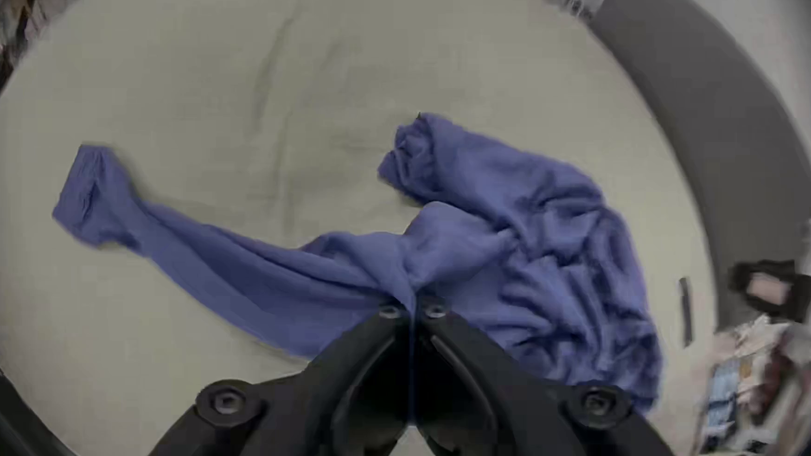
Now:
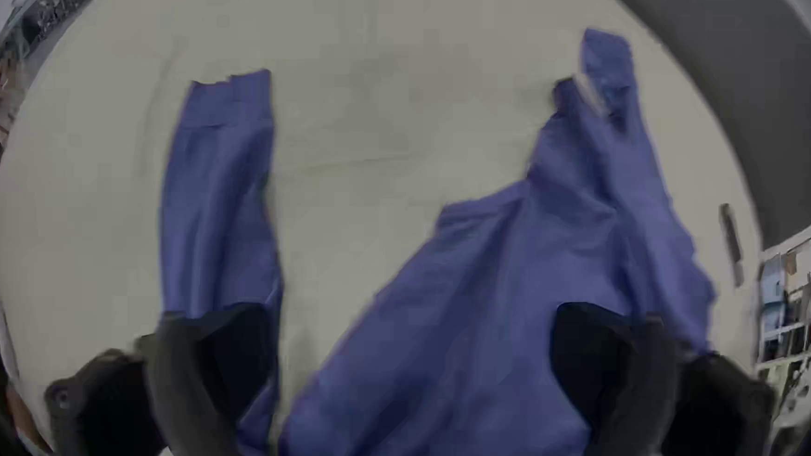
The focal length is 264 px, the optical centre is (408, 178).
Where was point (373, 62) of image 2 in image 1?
[454, 102]
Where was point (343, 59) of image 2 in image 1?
[437, 92]
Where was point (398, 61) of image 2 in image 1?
[468, 107]
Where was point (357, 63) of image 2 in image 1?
[444, 98]
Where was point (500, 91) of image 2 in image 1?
[521, 145]
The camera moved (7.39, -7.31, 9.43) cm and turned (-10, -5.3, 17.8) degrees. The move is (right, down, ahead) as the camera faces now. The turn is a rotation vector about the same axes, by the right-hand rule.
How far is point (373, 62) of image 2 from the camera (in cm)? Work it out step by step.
Match in image 1: (454, 102)
Lens distortion: small
Without the rotation = (454, 102) rotated by (10, 5.3, -17.8) degrees = (448, 32)
Parallax in x = 448 − 373 = 75 px
Pixels from centre = 448 − 408 = 40 px
Depth = (focal length × move right − pixels from centre × move ahead) ÷ parallax = (264 × 7.39 − 40 × 9.43) ÷ 75 = (1950.96 − 377.2) ÷ 75 = 1573.76 ÷ 75 = 21.0 cm
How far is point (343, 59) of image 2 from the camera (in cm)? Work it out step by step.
Match in image 1: (437, 92)
Lens distortion: too large to triangulate
Depth ≈ 19.9 cm
